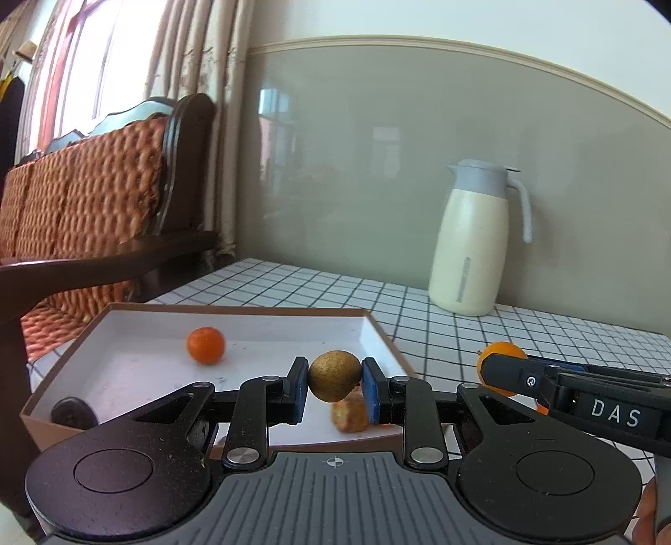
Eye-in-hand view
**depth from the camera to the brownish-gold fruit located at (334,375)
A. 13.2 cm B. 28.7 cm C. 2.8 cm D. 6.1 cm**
A

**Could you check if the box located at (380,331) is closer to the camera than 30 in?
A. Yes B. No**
A

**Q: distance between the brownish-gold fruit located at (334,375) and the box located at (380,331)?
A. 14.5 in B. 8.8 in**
B

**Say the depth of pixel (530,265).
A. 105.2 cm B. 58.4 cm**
B

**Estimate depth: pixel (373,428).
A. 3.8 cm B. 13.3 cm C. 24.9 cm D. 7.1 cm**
C

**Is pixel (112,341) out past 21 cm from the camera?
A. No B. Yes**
B

